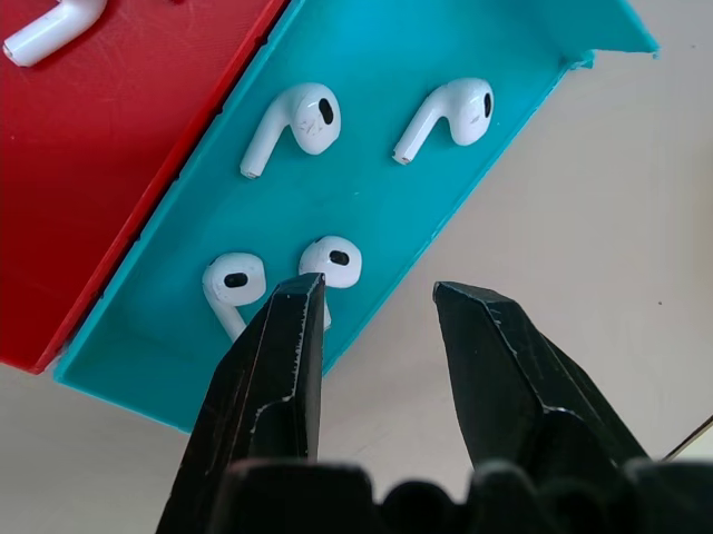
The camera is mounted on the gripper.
When the spot at [263, 345] and the spot at [367, 174] are compared by distance to the camera, the closer is the spot at [263, 345].
In camera coordinates, the earbud at pixel [331, 260] has a depth of 13 centimetres.
The earbud at pixel [331, 260] and the spot at [524, 339] are 7 centimetres apart.
Seen from the camera, the spot at [145, 334] lies at a depth of 13 centimetres.
The spot at [367, 174] lies at a distance from the spot at [21, 295] of about 9 centimetres.
The estimated depth of the spot at [21, 295] from the camera is 11 centimetres.
Measured in 3D, the distance from the spot at [354, 30] to the spot at [263, 345] is 9 centimetres.
As for the spot at [524, 339] and the spot at [471, 82], the farther away is the spot at [471, 82].
